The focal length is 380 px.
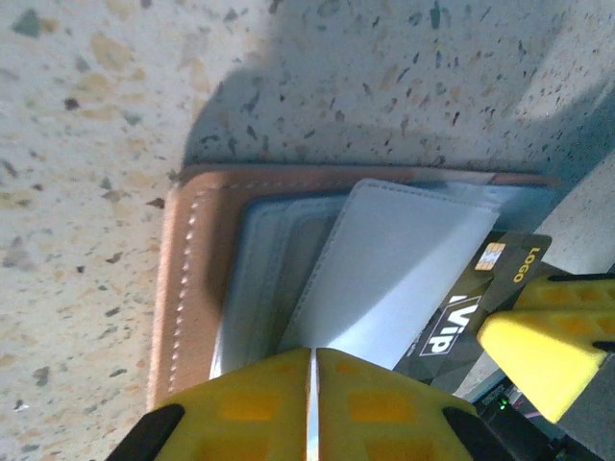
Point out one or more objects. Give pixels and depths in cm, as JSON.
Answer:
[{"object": "card holder", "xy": [186, 279], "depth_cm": 6.6}]

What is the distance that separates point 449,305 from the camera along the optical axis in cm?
13.1

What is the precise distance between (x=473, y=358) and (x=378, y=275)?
0.107 metres

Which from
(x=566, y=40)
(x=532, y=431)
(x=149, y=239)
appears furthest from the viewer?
(x=532, y=431)

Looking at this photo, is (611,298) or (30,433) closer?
(30,433)

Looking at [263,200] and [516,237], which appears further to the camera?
[516,237]

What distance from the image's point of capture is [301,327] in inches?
3.30

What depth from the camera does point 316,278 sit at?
0.258 feet

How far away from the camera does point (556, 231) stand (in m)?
0.226

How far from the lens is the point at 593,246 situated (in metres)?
0.336

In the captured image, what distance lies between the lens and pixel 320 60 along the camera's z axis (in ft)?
0.206

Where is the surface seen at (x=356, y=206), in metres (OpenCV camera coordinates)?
(0.010, -0.005, 0.075)

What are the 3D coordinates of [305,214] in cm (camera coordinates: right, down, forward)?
(0.0, -0.3, 6.9)

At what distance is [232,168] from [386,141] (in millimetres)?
39

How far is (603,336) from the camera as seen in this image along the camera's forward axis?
128mm

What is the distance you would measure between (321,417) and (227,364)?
0.089 feet

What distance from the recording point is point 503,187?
0.122m

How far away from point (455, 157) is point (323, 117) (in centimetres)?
5.4
